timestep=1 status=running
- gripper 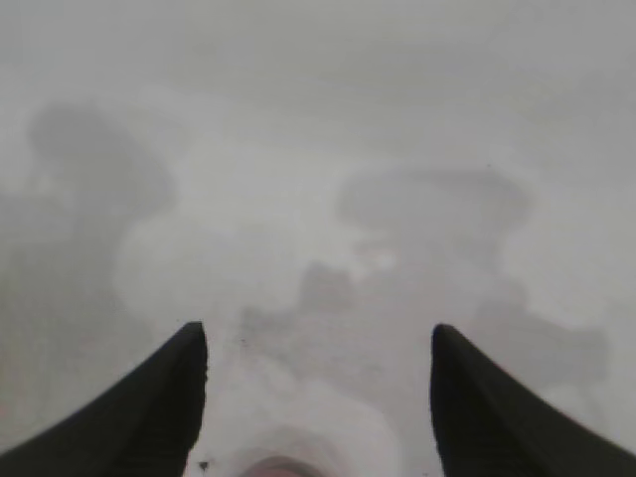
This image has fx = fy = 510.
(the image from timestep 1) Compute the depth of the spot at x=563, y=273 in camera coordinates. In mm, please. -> The depth is 221 millimeters.
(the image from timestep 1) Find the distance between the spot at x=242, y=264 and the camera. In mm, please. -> I'd say 253 millimeters.
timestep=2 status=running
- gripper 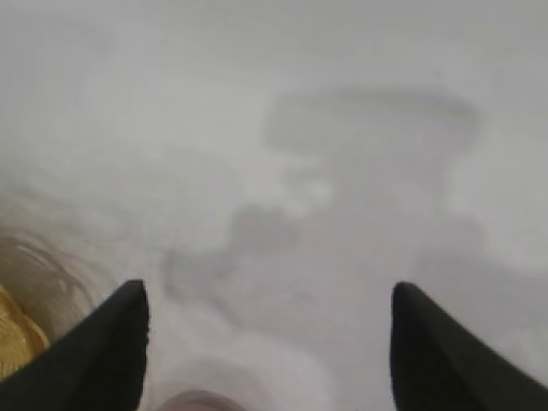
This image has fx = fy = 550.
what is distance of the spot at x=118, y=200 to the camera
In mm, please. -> Its depth is about 246 millimeters.
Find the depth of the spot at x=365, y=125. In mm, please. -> Roughly 226 millimeters from the viewpoint.
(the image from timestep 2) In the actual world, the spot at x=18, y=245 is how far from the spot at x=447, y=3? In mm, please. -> It's about 214 millimeters.
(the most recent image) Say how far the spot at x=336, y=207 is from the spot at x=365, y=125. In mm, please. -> Best guess: 36 millimeters.
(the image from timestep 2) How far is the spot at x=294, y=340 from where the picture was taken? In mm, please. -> Roughly 232 millimeters from the viewpoint.
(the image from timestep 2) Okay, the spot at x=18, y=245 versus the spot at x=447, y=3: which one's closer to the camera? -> The spot at x=447, y=3 sits closer.
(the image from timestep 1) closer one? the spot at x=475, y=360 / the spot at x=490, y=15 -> The spot at x=475, y=360, it seems.
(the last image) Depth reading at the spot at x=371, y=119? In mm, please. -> The camera is 226 millimeters from the spot at x=371, y=119.
